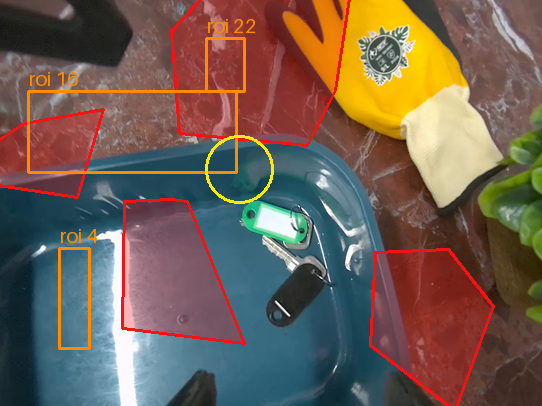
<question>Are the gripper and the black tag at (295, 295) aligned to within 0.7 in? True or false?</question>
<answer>False.</answer>
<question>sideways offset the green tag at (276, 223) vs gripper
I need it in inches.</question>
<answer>left by 0.7</answer>
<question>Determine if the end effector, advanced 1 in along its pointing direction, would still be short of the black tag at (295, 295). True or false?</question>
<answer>True.</answer>
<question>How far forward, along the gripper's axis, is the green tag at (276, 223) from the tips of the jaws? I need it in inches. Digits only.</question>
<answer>4.5</answer>
